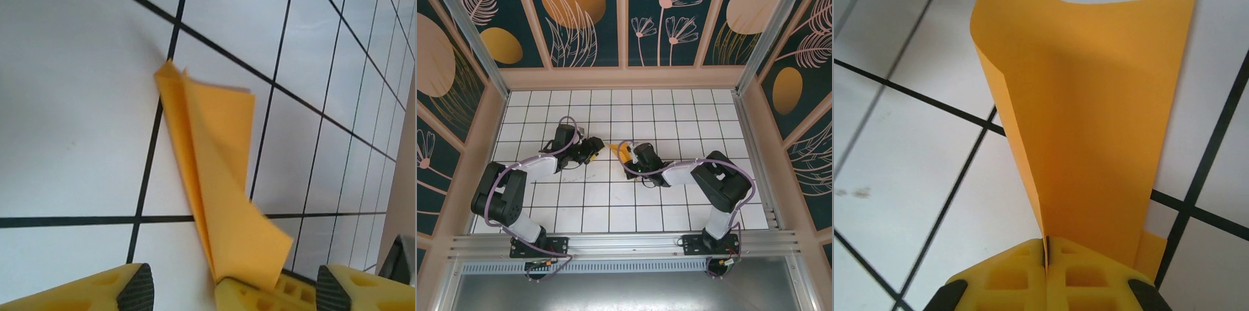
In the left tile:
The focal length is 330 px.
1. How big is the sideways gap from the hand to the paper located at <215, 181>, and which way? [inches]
Left by 0.4 in.
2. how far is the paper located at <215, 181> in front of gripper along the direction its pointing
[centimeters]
Approx. 9.4 cm.
